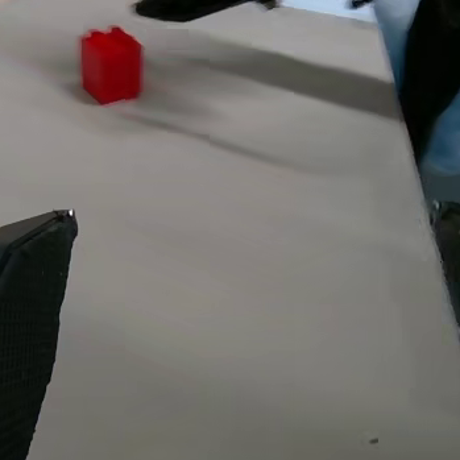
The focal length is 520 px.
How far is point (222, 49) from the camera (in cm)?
44.9
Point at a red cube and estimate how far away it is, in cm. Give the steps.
Pixel: (112, 63)
Endpoints: (112, 27), (112, 103)
Apparent size = 103 − 27 = 76 px
Physical size ≈ 5.3 cm
Distance = focal length × physical size ÷ apparent size = 520 × 5.3 ÷ 76 = 36.3 cm
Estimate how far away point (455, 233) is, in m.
0.094
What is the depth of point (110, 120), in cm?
34.0
